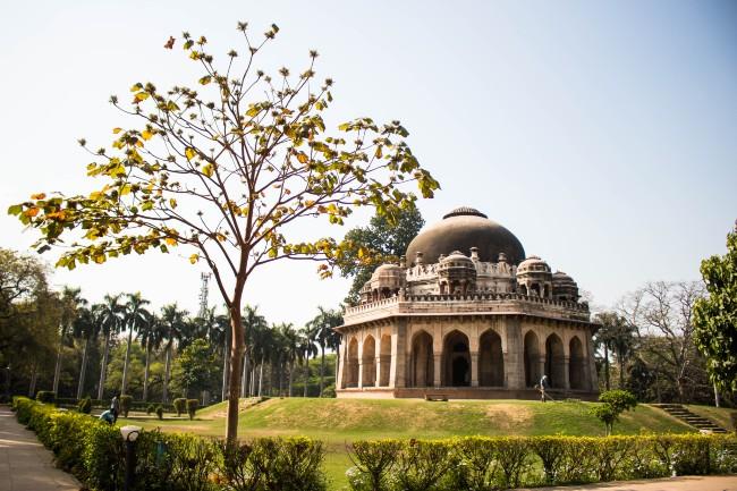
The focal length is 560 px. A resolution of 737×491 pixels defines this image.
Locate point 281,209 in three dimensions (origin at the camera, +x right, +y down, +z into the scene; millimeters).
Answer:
(-1672, -699, 10711)

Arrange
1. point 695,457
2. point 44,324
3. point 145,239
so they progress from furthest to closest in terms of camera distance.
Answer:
point 44,324, point 695,457, point 145,239

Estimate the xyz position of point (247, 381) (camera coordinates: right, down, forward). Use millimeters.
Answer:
(-13745, 15488, 63250)

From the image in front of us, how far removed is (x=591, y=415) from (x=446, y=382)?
10.8m

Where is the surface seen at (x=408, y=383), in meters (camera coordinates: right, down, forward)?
(2.32, 7.98, 32.06)

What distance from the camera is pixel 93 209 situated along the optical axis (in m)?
8.37

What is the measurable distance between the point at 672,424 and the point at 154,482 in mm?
24055

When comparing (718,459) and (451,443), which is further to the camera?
(718,459)

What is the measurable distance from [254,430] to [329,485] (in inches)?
612

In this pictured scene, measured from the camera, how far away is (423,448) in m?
10.4

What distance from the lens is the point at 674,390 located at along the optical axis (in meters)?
45.7

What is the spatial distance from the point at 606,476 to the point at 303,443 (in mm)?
7359

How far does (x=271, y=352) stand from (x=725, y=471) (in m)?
42.5

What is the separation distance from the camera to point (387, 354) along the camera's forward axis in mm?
34438

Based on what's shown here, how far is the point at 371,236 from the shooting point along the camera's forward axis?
169 feet

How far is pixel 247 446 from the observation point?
9.07 m

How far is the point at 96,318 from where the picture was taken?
49938 millimetres

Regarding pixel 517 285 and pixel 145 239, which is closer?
pixel 145 239

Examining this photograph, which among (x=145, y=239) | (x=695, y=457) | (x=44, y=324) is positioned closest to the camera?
(x=145, y=239)

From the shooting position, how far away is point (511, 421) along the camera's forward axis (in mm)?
23312

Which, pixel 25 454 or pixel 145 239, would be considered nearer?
pixel 145 239

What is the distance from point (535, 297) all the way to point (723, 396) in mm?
17749

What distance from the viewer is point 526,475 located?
1258 centimetres
